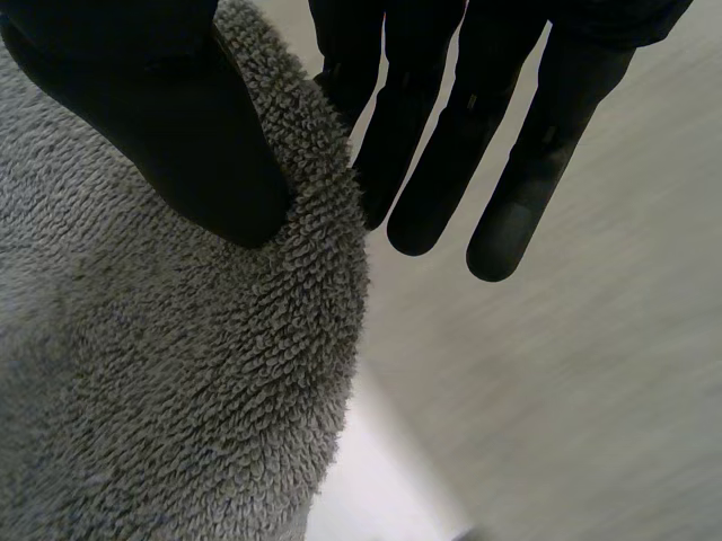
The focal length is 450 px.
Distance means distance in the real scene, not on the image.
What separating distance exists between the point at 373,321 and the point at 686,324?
0.359 meters

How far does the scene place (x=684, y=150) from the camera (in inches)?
18.21

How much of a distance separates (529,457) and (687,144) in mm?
395

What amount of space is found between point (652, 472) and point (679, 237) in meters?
0.263

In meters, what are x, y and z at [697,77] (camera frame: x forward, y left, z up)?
(0.454, -0.352, 0.196)

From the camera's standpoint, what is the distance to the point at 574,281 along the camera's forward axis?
512 millimetres

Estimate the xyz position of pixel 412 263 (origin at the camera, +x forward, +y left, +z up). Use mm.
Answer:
(585, -72, 5)

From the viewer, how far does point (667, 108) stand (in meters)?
0.466

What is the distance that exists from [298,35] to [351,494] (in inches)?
22.37

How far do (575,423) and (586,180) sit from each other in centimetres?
28.3

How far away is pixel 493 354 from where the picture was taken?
55.5 cm

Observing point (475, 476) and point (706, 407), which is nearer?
point (706, 407)

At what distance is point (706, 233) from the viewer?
459mm

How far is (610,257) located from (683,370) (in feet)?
0.461

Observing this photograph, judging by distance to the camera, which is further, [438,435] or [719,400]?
[438,435]

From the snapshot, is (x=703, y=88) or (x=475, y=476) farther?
(x=475, y=476)

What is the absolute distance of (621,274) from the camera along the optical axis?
49.2cm

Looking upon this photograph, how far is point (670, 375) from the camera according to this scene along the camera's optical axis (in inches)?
18.84

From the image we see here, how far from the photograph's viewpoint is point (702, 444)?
0.470 meters

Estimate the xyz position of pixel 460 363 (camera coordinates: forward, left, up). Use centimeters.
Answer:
(57.2, -13.4, -12.5)

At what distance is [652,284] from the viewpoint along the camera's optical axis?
0.481 metres
